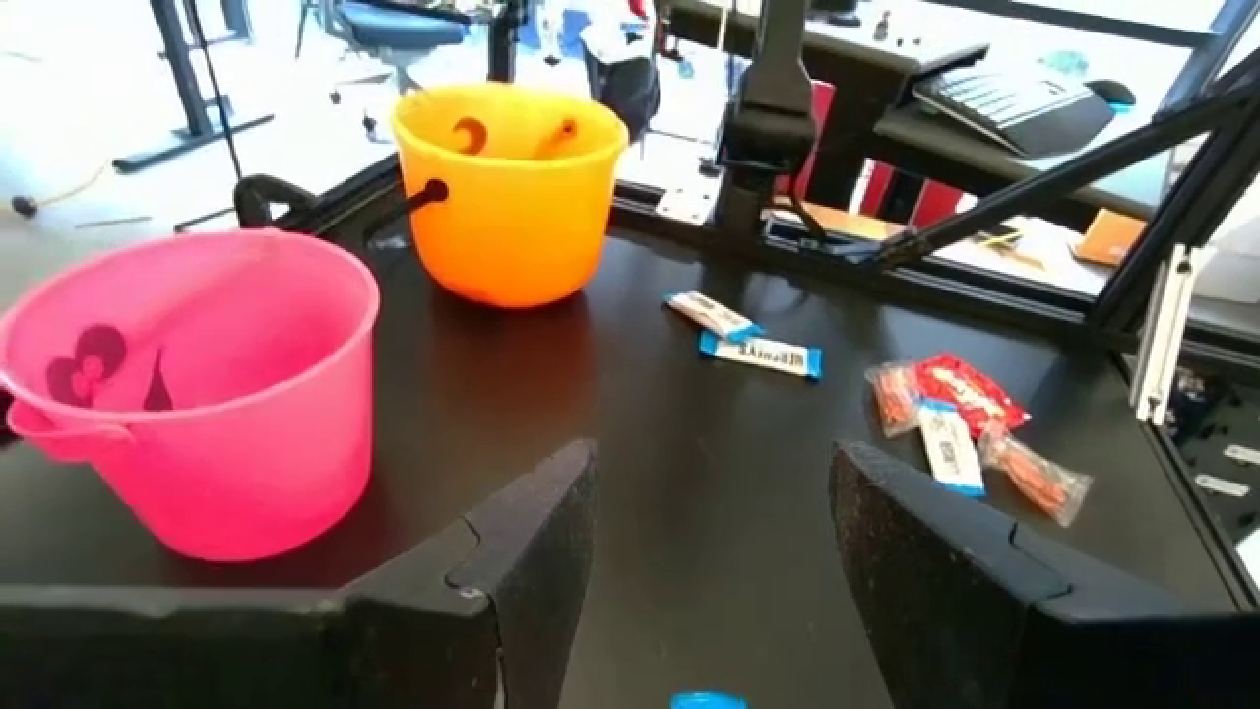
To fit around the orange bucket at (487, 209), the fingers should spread 14.7 centimetres.
